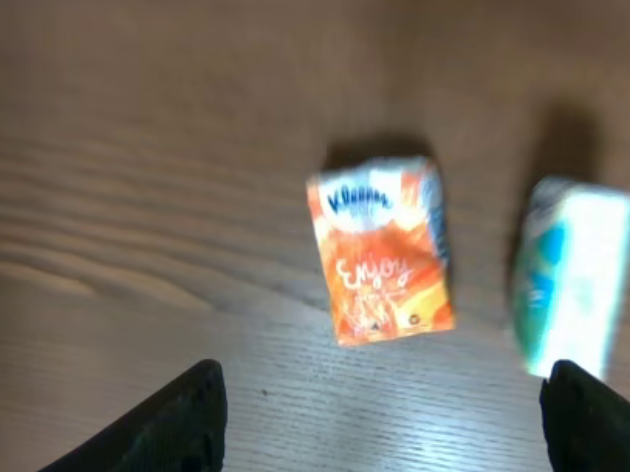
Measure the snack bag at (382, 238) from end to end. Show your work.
Real size ≈ 7.5 cm
Edge pixels: (369, 161), (399, 336)
Size in the image = sqrt((399 - 369)^2 + (336 - 161)^2) = 178 px
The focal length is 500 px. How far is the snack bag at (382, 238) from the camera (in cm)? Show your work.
Depth = focal length * real size / size in the image = 500 * 7.5 / 178 = 21.1 cm
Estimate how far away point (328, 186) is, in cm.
20.6
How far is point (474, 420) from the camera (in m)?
0.248
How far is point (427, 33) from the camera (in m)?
0.226
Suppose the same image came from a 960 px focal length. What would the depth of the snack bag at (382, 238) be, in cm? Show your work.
Depth = focal length * real size / size in the image = 960 * 7.5 / 178 = 40.4 cm
